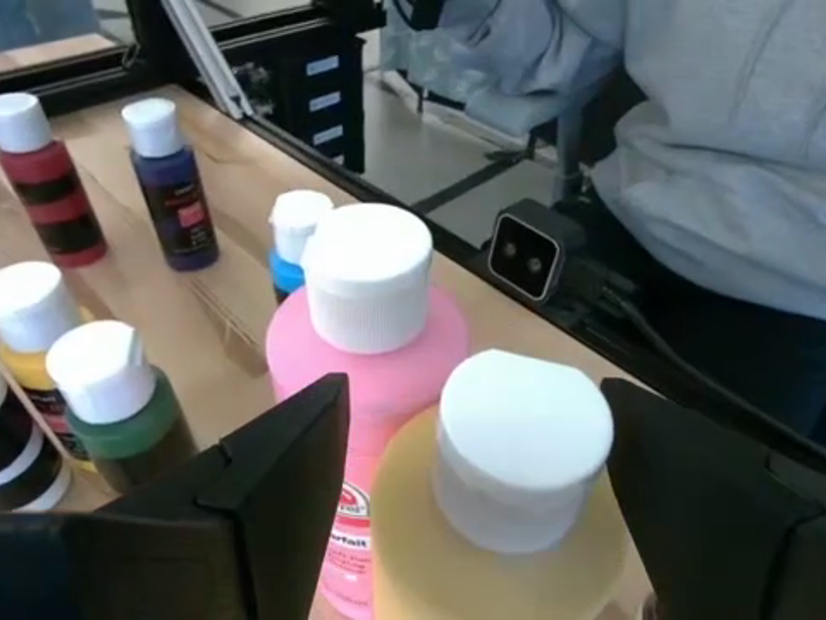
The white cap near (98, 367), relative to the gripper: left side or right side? Hmm, left.
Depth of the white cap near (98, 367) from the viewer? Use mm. About 170 mm.
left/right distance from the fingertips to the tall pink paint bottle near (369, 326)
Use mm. Probably 23 mm to the left.
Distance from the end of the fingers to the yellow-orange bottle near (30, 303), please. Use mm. The fingertips are 169 mm from the yellow-orange bottle near (30, 303).
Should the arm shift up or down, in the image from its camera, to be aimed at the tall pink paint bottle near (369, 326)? I'd say up.
